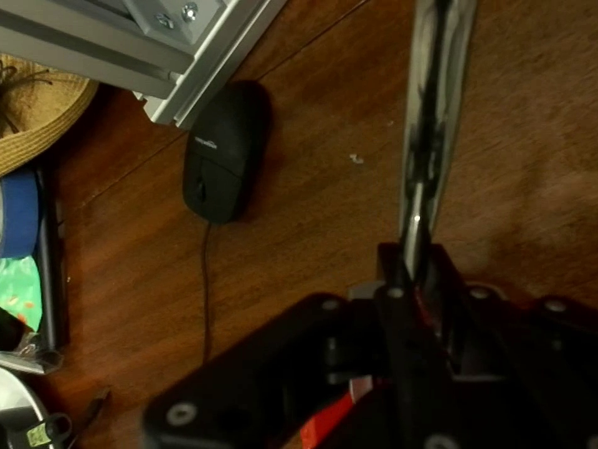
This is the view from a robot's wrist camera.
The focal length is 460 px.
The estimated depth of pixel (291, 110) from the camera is 323 millimeters.
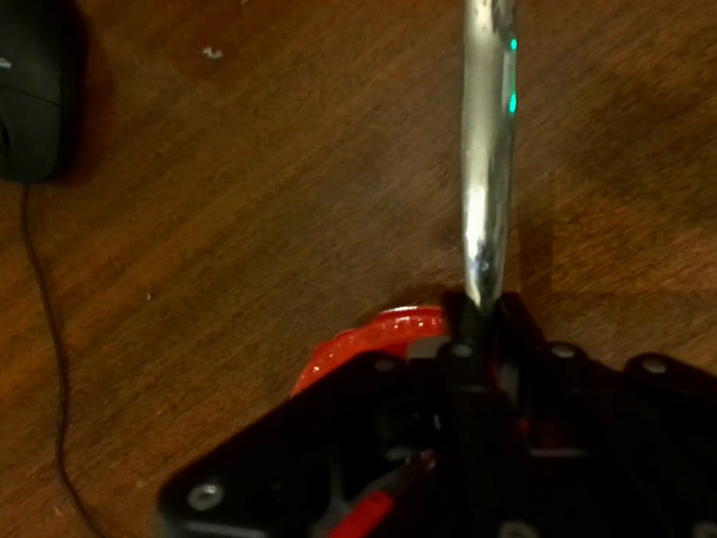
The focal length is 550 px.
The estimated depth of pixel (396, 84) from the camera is 270 millimeters.
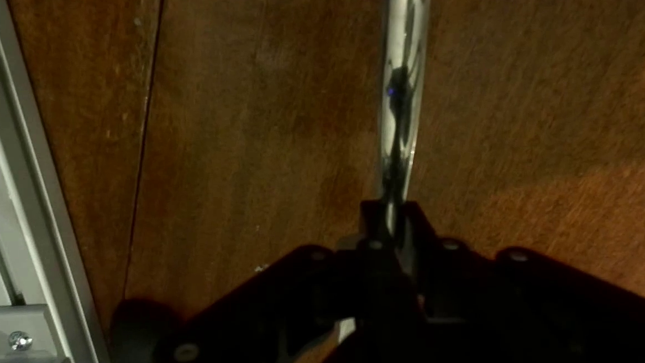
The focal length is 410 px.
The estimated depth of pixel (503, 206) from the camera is 270 millimeters.
